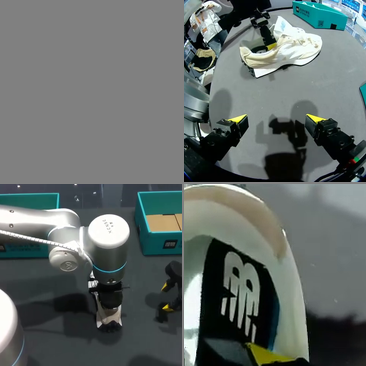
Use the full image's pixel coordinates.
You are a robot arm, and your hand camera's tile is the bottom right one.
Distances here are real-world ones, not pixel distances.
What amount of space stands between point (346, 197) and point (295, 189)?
2.24 inches

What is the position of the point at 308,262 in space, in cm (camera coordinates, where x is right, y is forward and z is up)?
(3.1, 18.2, 1.1)

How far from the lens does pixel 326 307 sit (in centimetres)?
19.1

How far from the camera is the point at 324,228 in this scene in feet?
0.597

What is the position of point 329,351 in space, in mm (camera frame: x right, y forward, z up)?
(62, 199, -80)

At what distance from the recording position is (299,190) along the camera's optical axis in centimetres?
17.3

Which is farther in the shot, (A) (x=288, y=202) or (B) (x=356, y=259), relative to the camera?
(B) (x=356, y=259)

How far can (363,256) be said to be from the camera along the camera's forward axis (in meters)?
0.195

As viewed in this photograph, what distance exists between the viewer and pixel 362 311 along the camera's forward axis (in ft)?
0.664

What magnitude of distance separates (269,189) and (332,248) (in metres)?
0.079

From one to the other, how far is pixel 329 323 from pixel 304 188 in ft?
0.434

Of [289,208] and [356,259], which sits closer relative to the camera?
[289,208]

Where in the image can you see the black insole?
[234,288]

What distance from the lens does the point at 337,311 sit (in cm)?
19.5

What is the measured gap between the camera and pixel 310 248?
0.181m

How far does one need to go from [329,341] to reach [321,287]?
5.9 cm

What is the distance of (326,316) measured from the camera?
0.632 ft
